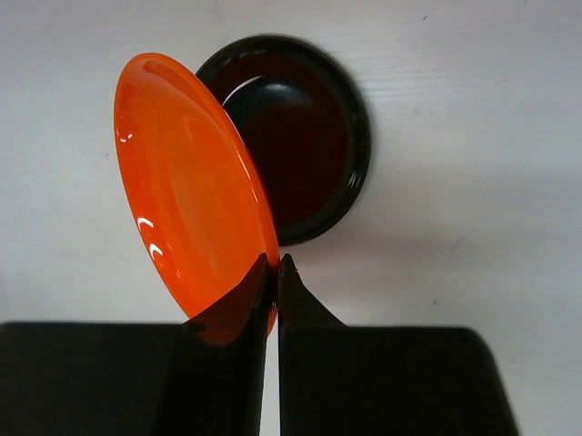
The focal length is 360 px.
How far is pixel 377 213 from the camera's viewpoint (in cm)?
25.9

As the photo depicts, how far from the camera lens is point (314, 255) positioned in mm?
283

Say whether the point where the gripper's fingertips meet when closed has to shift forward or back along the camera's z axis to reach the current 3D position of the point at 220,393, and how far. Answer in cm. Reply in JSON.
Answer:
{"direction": "back", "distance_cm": 9.6}

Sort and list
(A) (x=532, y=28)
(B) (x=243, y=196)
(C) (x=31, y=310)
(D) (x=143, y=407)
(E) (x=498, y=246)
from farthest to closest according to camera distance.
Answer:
(C) (x=31, y=310) > (E) (x=498, y=246) > (A) (x=532, y=28) > (B) (x=243, y=196) > (D) (x=143, y=407)

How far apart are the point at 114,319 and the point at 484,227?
360 millimetres

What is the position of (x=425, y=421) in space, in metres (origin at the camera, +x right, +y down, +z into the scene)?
(0.011, 0.016, 0.028)

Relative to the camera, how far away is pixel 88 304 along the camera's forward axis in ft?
1.26

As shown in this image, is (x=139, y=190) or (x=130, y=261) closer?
(x=139, y=190)

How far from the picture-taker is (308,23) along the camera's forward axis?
24.2cm

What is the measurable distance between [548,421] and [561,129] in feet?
0.68

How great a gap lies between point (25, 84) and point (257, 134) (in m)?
0.25

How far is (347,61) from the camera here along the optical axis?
0.24m

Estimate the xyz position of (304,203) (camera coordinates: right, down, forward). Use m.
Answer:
(0.010, -0.015, 0.269)

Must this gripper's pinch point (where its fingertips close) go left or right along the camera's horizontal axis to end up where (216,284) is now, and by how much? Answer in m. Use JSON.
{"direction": "left", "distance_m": 0.038}

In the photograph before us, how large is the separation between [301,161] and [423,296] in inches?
5.31

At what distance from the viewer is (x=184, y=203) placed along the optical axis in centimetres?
20.7

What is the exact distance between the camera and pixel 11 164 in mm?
370

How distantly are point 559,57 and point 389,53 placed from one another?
0.315ft

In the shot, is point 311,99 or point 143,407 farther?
point 311,99

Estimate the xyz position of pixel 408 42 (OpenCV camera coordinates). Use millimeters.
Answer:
(75, -116, 226)

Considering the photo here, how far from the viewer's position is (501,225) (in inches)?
9.24

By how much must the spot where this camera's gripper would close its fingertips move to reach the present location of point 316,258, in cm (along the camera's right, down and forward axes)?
(2.6, 1.1, 13.4)

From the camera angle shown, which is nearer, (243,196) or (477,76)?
(243,196)

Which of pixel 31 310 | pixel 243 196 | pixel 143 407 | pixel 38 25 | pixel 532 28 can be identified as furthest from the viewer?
pixel 31 310

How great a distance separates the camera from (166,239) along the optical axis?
225 mm

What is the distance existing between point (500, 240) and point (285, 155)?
0.16m

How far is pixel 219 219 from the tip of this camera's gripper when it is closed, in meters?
0.06
